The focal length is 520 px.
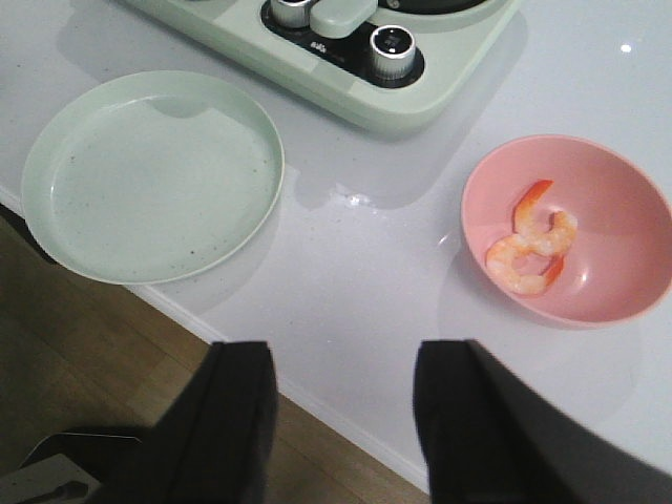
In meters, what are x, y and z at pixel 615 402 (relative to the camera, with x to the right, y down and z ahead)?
(0.183, 0.105, 0.337)

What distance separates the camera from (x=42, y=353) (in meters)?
1.141

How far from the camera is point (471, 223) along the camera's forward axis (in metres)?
0.358

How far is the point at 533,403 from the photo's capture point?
0.274 ft

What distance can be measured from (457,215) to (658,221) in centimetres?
13.0

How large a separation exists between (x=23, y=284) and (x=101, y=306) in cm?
19.5

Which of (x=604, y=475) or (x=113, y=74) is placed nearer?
(x=604, y=475)

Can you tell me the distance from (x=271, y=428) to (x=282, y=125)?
1.145 ft

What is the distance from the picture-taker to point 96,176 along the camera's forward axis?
15.49 inches

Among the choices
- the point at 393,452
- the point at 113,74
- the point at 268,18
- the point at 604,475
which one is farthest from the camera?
the point at 113,74

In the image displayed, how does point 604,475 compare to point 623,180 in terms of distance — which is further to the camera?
point 623,180

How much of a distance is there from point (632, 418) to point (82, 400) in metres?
1.071

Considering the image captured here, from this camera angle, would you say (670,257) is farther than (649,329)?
No

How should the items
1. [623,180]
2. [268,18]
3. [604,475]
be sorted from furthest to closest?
[268,18] → [623,180] → [604,475]

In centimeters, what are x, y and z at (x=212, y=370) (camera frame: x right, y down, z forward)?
(-2.3, 2.5, 9.9)

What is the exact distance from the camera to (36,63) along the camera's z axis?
448 millimetres

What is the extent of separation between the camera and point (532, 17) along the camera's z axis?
494mm

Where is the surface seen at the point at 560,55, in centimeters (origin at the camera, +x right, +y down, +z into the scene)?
(20.6, -16.8, 47.3)

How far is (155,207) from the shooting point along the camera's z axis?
0.382 metres

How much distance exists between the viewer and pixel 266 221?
1.263ft

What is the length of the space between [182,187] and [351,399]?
19.8 cm

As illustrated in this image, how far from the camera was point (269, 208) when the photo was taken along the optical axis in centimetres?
36.6

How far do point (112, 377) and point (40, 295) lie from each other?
275mm
